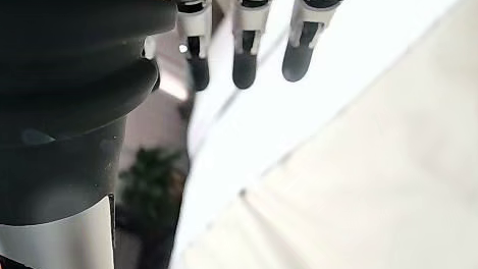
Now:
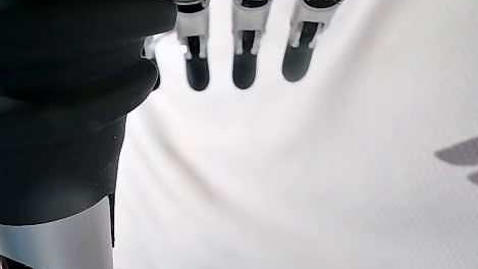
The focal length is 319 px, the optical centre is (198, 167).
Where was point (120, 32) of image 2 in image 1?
on the gripper
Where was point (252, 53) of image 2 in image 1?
on the gripper
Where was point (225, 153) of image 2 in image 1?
out of view
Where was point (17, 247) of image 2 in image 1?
on the gripper
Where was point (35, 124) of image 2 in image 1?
on the gripper
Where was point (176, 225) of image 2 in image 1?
out of view
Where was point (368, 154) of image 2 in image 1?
out of view
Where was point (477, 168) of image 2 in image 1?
out of view
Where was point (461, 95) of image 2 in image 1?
out of view
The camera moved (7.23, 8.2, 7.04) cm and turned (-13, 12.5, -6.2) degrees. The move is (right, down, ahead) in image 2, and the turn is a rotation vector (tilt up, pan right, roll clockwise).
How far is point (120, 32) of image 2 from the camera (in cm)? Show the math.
Match in image 1: it moves with the camera, so can't triangulate
Estimated depth ≈ 5.3 cm
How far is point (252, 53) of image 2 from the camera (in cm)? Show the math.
Match in image 1: it moves with the camera, so can't triangulate
Estimated depth ≈ 15.9 cm
